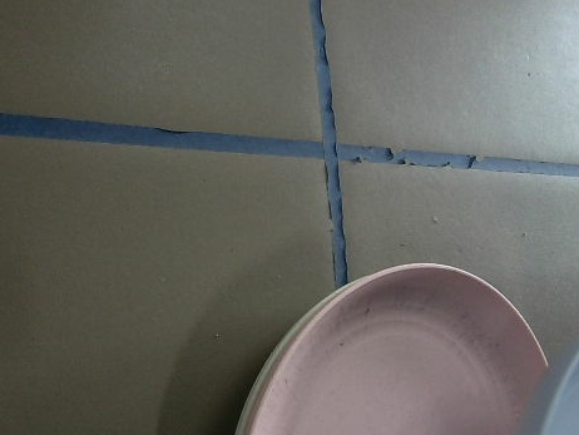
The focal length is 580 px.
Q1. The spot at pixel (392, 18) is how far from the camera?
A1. From where the picture was taken, the spot at pixel (392, 18) is about 40 centimetres away.

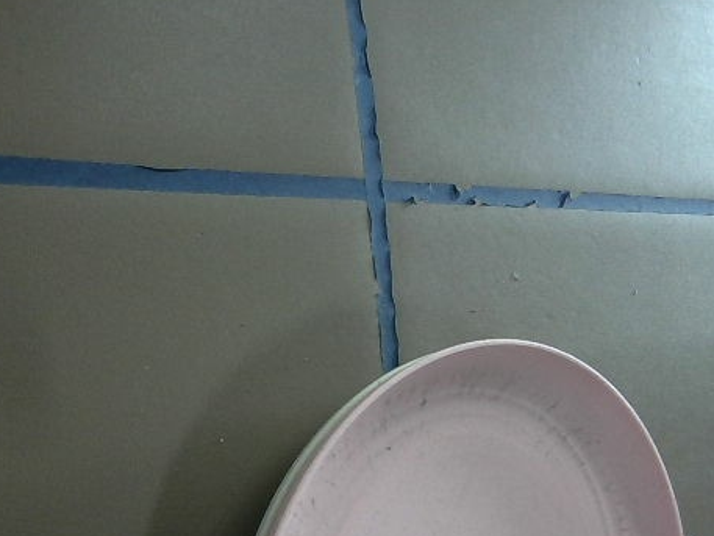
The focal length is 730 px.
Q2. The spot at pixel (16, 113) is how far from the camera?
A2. From where the picture was taken, the spot at pixel (16, 113) is about 26 centimetres away.

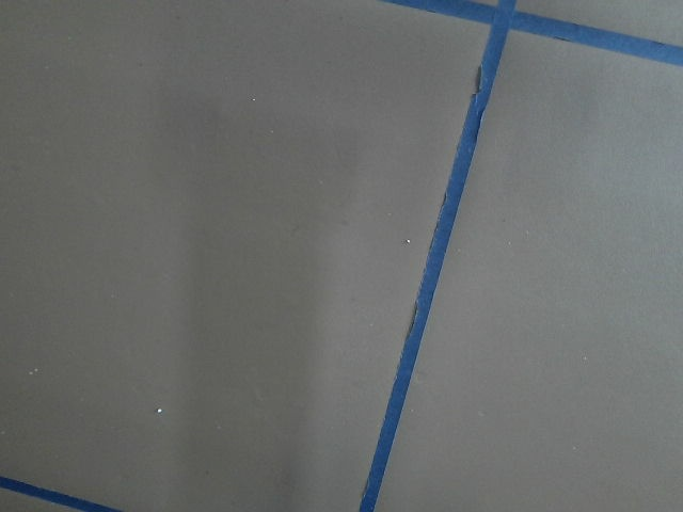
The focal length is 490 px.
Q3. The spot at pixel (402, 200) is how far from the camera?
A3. From where the picture was taken, the spot at pixel (402, 200) is about 31 centimetres away.

